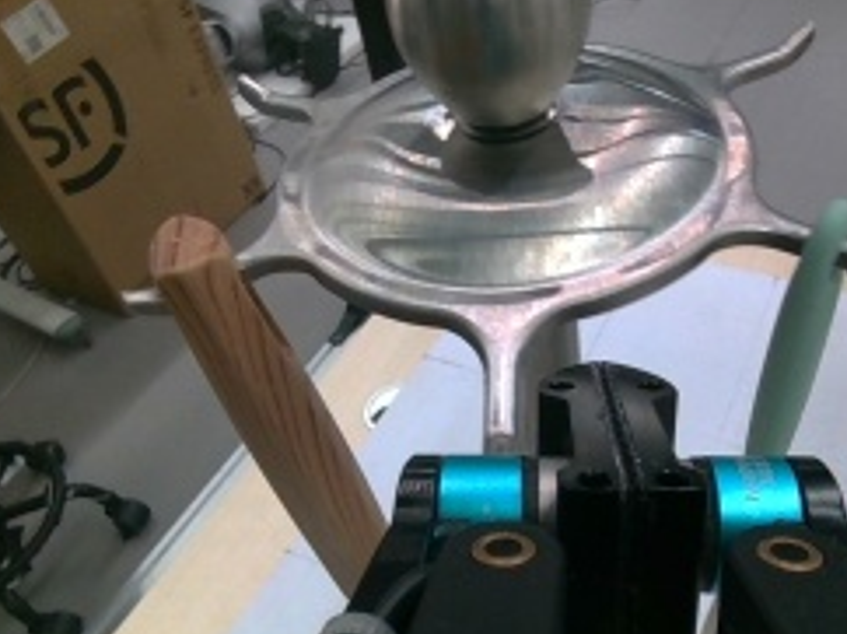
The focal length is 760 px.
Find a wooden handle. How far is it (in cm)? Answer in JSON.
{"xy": [264, 408], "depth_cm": 13.8}
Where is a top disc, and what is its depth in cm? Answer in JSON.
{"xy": [519, 197], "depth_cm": 12.4}
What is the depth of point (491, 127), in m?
0.129
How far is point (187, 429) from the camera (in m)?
1.462
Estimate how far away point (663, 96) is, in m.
0.137
